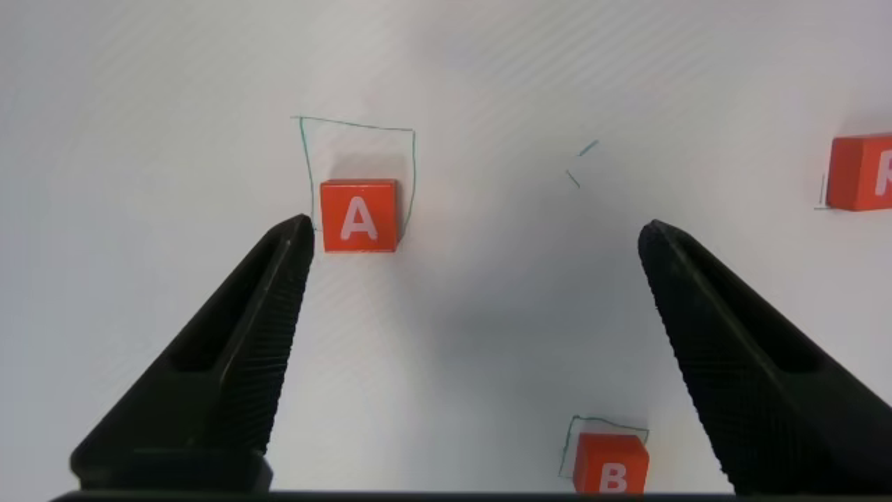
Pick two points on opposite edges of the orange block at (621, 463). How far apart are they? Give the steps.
True size ≈ 3.3 cm
Edges: (576, 463), (647, 463)
Apparent size = 647 − 576 = 71 px
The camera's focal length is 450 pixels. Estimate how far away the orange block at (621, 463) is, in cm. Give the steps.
Depth = focal length × true size / apparent size = 450 × 3.3 / 71 = 20.9 cm
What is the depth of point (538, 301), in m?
0.21
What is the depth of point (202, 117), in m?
0.19
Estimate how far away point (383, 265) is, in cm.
20.6
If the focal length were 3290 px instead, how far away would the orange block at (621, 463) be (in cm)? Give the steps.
Depth = focal length × true size / apparent size = 3290 × 3.3 / 71 = 152.9 cm
